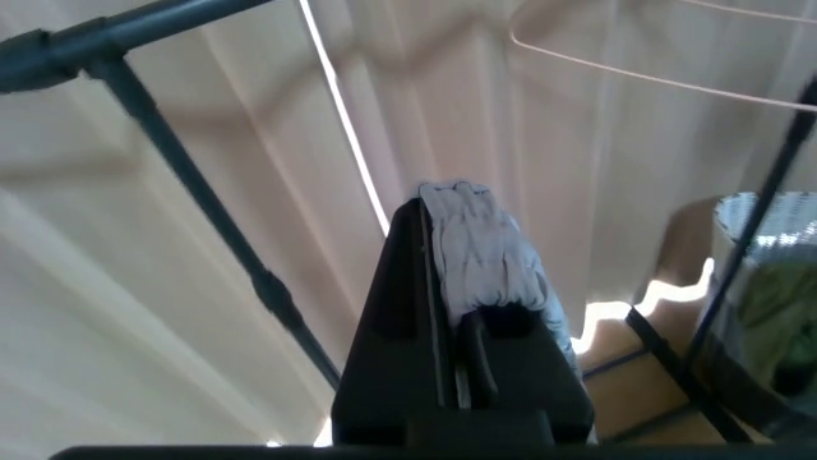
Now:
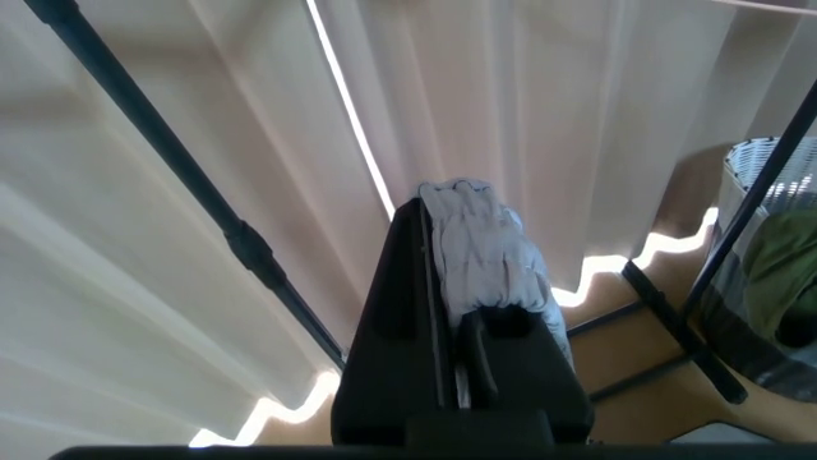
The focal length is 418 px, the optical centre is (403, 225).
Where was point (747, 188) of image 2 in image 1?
[736, 239]
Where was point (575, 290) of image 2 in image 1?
[579, 336]
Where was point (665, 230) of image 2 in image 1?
[667, 278]
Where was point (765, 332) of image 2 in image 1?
[762, 381]
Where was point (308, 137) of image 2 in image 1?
[325, 191]
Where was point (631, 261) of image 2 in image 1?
[634, 308]
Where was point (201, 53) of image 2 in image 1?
[235, 121]
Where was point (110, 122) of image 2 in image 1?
[154, 178]
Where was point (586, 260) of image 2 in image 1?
[590, 305]
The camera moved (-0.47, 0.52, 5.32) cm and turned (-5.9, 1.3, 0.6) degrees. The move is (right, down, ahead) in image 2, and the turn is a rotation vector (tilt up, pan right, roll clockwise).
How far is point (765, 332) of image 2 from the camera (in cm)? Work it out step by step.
Match in image 1: (762, 381)
Lens distortion: small
With the camera's turn undone = (762, 381) rotated by (5.9, -1.3, -0.6) degrees = (736, 328)
Shift in x = 736 - 765 = -29 px
Pixels from centre = 736 - 403 = 333 px
Depth = (focal length · move right - pixels from centre · move ahead) / shift = (418 · (-0.47) - 333 · 5.32) / (-29) = (-196.46 - 1771.56) / (-29) = -1968.02 / (-29) = 67.9 cm
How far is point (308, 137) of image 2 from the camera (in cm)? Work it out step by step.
Match in image 1: (325, 191)
Lens distortion: small
With the camera's turn undone = (325, 191) rotated by (5.9, -1.3, -0.6) degrees = (313, 148)
Shift in y = 148 - 137 = 11 px
Pixels from centre = 148 - 225 = -77 px
Depth = (focal length · move down - pixels from centre · move ahead) / shift = (418 · 0.52 - (-77) · 5.32) / 11 = (217.36 - (-409.64)) / 11 = 627 / 11 = 57.0 cm
